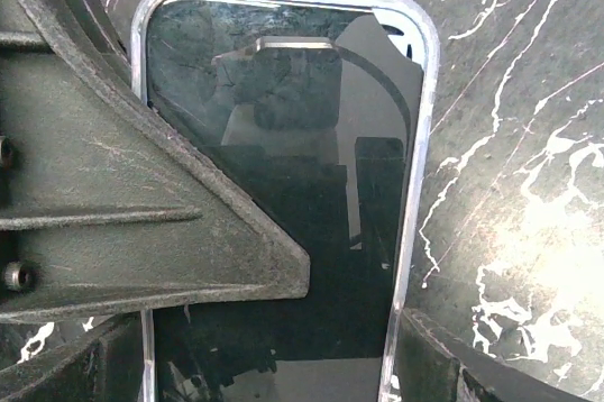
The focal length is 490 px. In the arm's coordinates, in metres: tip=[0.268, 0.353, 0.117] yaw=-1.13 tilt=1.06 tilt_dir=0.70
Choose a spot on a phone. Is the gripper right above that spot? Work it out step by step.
Phone: pixel (284, 75)
Going straight down, the gripper lands at: (271, 318)
Error right in the picture ≈ 0.021 m
Error up in the picture ≈ 0.058 m
Picture right, in the arm's axes = (cos(yaw), sin(yaw)) = (cos(-1.13), sin(-1.13)) = (0.427, -0.904)
Picture up, in the arm's axes = (-sin(yaw), cos(yaw)) = (0.904, 0.427)
Move = error right · picture right + error up · picture up = 0.021 · (0.427, -0.904) + 0.058 · (0.904, 0.427) = (0.061, 0.006) m
Goal = tip + move = (0.268, 0.353) + (0.061, 0.006) = (0.329, 0.359) m
Distance to move = √(0.061² + 0.006²) = 0.061 m
Lined up (within 0.02 m)? 0.061 ≥ 0.02, so no
